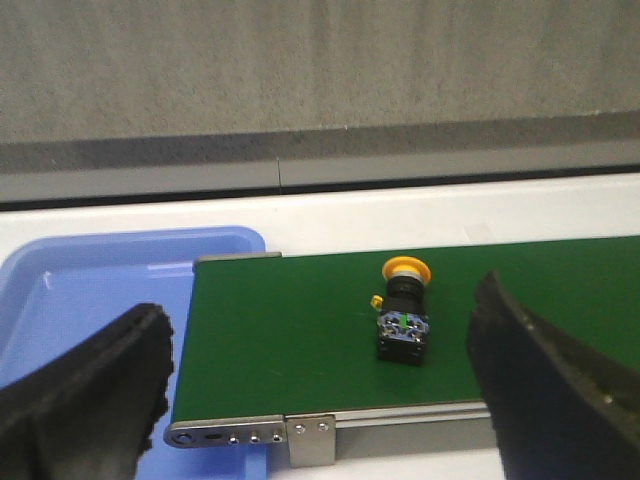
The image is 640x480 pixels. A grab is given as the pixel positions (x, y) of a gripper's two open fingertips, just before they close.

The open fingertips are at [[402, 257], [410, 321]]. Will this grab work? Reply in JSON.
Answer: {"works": false, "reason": "finger_hits_object"}

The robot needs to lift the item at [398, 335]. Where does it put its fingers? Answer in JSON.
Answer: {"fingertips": [[368, 305], [436, 316]]}

